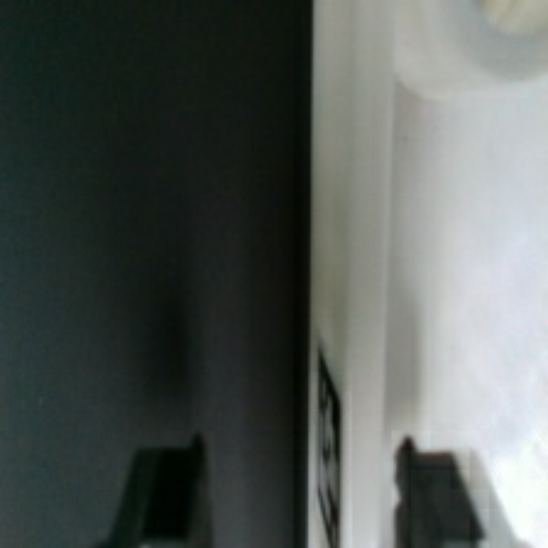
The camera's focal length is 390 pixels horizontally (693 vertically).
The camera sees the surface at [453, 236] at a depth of 10 cm.
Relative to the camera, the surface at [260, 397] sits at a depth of 10 cm.
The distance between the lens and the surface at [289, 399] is 11 cm.
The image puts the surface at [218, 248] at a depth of 10 cm.
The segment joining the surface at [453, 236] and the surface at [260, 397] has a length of 6 cm.
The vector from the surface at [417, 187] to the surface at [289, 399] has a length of 5 cm.
